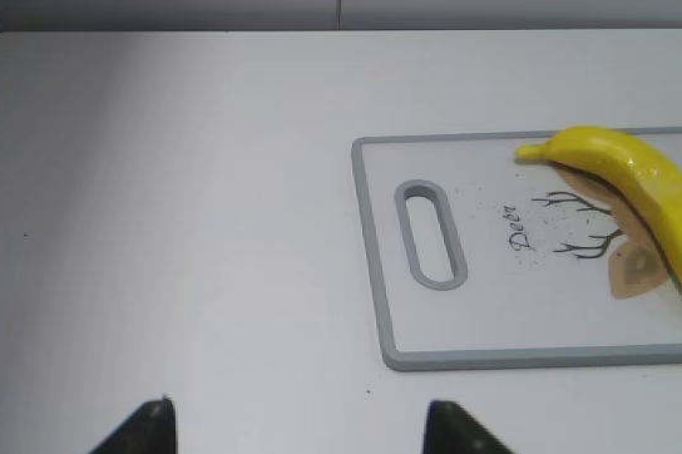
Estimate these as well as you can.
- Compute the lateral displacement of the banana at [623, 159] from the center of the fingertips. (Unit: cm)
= right: 24
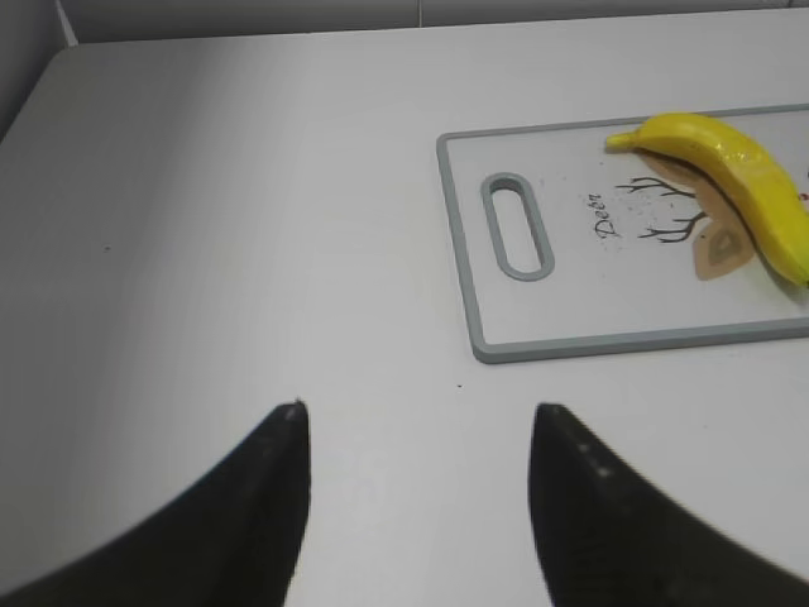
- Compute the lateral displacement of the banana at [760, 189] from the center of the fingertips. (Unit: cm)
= right: 24
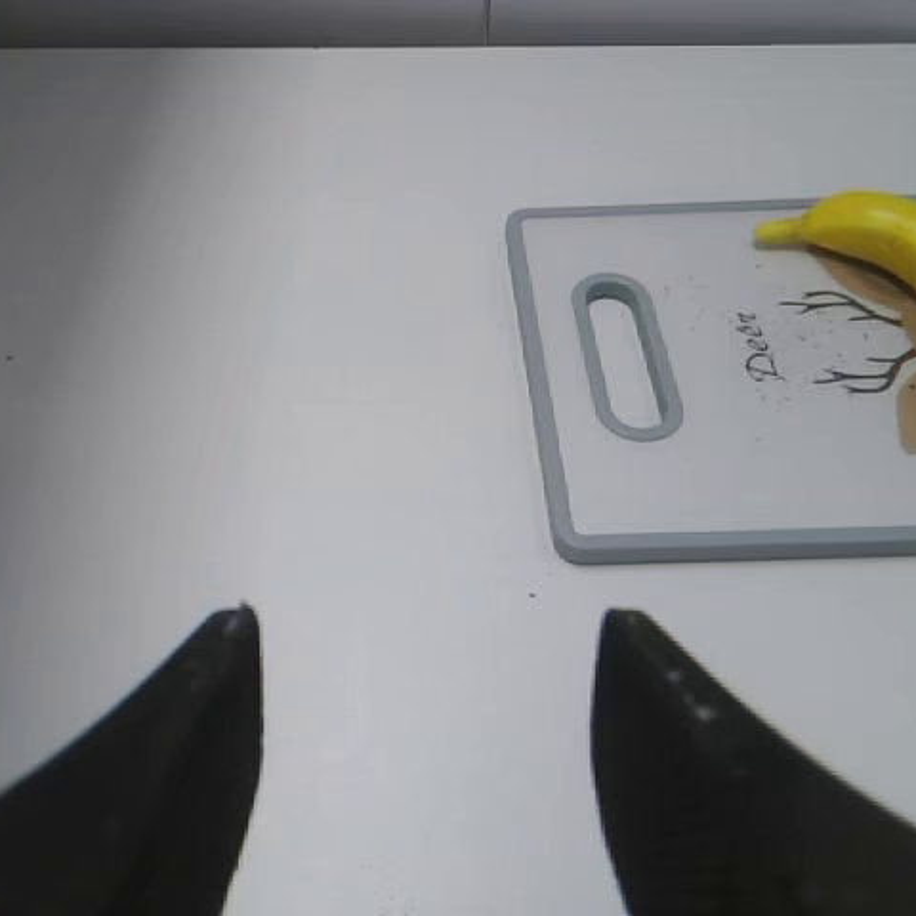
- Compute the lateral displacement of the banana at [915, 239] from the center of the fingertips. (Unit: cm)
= right: 24
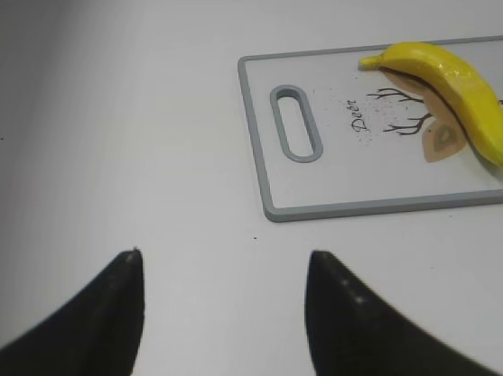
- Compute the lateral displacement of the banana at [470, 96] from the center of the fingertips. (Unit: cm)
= right: 24
